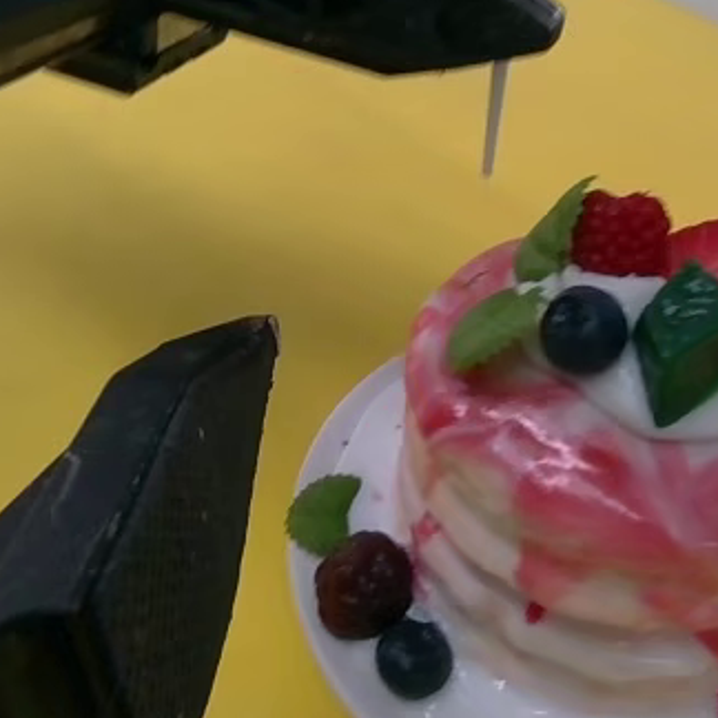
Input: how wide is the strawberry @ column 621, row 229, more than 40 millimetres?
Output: No.
